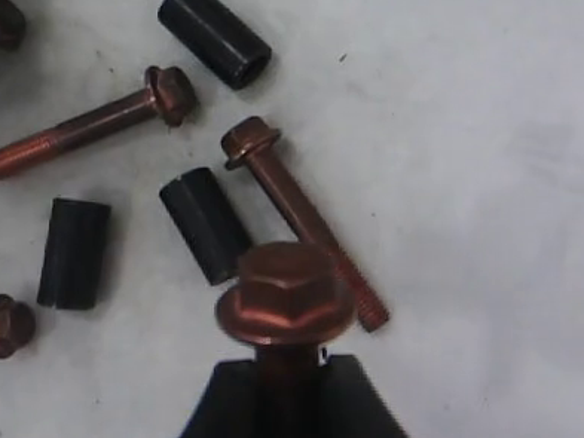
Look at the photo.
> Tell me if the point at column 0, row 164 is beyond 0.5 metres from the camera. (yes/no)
no
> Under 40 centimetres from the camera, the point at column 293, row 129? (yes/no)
yes
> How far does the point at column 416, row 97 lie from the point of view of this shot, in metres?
0.217 metres
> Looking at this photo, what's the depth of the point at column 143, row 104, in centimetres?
21.8 centimetres
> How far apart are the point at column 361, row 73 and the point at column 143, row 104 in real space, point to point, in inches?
2.6 inches
